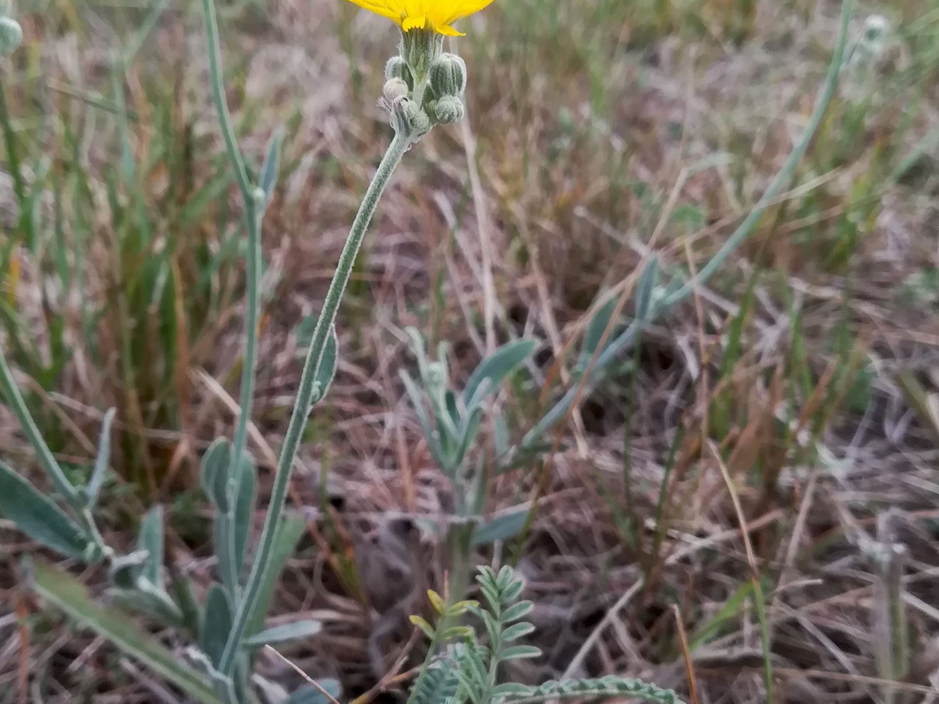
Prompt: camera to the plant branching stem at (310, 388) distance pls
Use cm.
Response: 15.5

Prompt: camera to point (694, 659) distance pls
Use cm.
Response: 20.3

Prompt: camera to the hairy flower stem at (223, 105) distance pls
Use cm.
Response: 19.5

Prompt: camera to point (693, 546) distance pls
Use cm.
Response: 21.3

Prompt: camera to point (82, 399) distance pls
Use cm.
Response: 24.4

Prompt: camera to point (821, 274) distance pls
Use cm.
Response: 29.1

